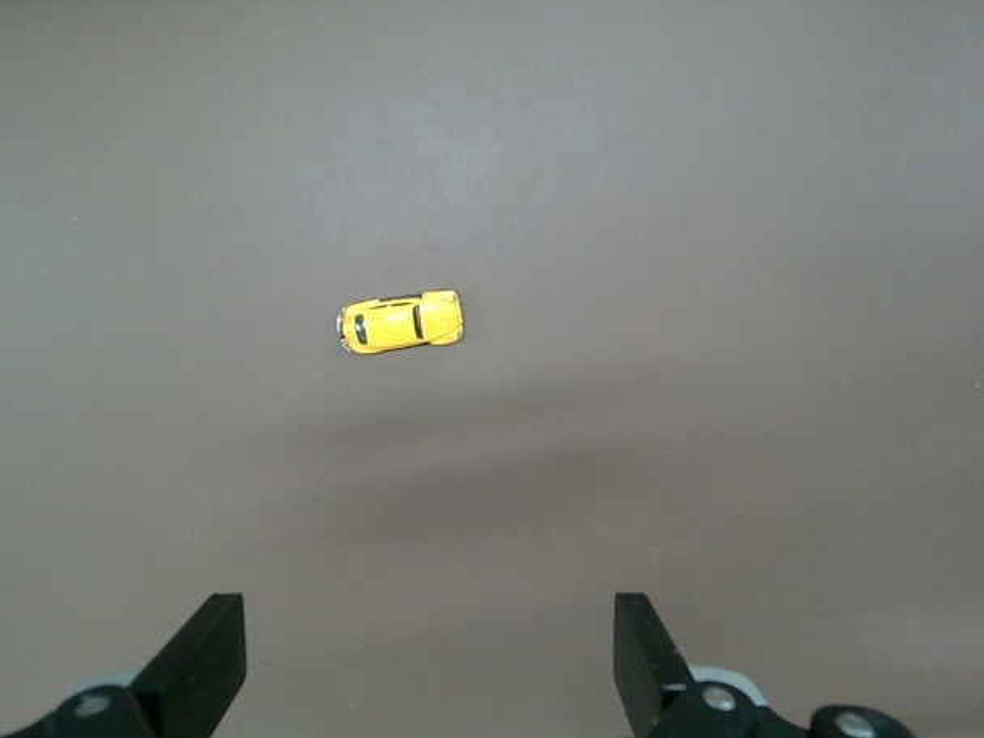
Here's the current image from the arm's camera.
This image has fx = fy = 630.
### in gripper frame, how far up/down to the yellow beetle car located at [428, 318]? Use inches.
Up: 2.8 in

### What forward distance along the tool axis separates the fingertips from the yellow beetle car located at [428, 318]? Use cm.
Approximately 38.6 cm

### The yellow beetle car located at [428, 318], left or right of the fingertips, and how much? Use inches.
Left: 1.1 in

